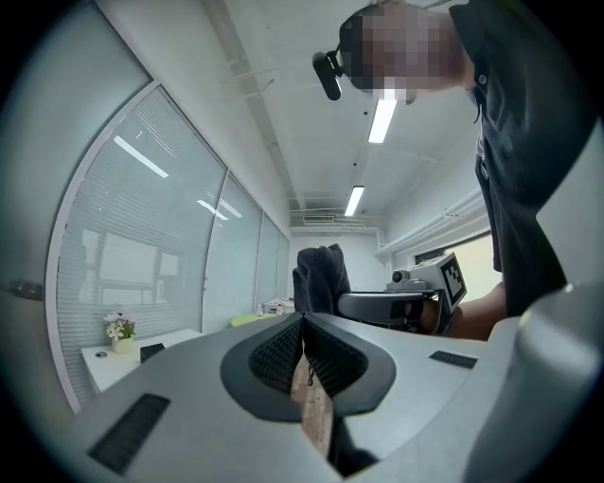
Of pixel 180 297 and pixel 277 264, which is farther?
pixel 277 264

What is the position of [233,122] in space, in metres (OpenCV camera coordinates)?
(-0.803, -1.398, 1.309)

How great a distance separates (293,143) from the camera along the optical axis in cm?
212.2

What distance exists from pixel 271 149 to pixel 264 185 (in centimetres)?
71.9

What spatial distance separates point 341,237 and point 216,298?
11.196 feet

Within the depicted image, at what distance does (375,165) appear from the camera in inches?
88.89

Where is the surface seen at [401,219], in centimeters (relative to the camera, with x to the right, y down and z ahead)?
(238.1, -53.9, 300.2)

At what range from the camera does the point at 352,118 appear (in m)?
1.614

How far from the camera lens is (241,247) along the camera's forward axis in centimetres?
170.0

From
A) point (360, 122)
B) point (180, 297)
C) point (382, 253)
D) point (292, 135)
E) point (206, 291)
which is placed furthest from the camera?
point (382, 253)

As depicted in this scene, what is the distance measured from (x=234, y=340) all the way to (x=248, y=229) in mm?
1936

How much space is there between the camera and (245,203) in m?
1.786

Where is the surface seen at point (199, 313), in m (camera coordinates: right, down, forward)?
(-0.871, 0.611, 0.984)

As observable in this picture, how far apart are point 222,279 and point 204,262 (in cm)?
29.9

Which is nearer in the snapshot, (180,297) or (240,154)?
(180,297)

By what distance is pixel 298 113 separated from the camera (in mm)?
1620

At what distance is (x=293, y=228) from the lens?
388.0 cm

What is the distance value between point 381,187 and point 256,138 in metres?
2.628

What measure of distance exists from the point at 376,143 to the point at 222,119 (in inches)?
83.76

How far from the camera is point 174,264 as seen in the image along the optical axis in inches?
32.13

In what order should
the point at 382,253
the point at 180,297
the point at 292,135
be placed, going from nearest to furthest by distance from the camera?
the point at 180,297
the point at 292,135
the point at 382,253

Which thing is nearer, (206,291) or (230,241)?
(206,291)

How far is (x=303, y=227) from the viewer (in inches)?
152.09
